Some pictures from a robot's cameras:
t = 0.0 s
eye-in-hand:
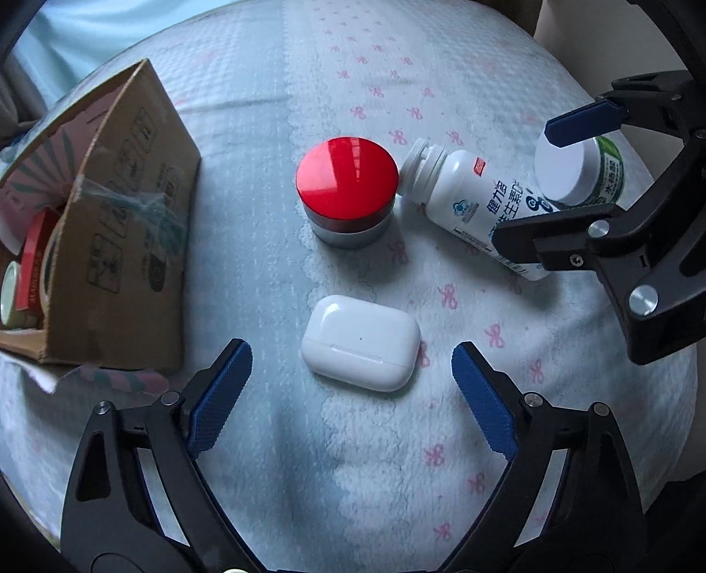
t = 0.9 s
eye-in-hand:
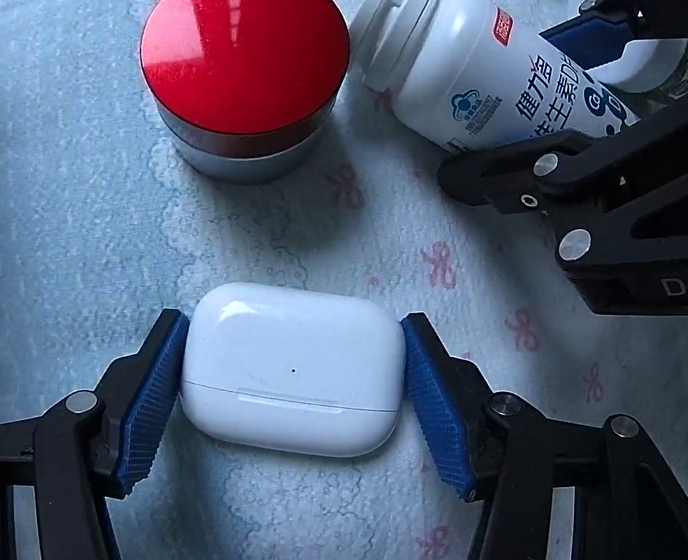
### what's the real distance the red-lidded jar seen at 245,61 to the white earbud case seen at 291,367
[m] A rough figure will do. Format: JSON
{"value_m": 0.07}

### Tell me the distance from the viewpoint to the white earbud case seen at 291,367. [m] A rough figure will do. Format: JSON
{"value_m": 0.10}

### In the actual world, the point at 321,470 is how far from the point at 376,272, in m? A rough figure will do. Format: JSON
{"value_m": 0.06}

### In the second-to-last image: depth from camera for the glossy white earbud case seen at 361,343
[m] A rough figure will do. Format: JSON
{"value_m": 0.13}

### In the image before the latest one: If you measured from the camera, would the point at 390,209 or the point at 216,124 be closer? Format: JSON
{"value": "point at 390,209"}

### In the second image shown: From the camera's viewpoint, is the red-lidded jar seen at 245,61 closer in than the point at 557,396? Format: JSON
{"value": true}

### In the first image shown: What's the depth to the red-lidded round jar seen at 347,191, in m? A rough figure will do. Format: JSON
{"value_m": 0.12}

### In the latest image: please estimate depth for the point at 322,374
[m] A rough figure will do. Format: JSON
{"value_m": 0.10}

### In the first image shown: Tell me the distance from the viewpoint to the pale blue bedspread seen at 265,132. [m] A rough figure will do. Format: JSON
{"value_m": 0.18}

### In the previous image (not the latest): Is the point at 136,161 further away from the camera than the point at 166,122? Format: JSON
{"value": false}

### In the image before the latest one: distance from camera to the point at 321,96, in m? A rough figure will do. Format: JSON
{"value_m": 0.19}

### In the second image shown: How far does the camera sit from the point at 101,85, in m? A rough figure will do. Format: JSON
{"value_m": 0.11}

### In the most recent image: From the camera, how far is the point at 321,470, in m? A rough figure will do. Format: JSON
{"value_m": 0.11}

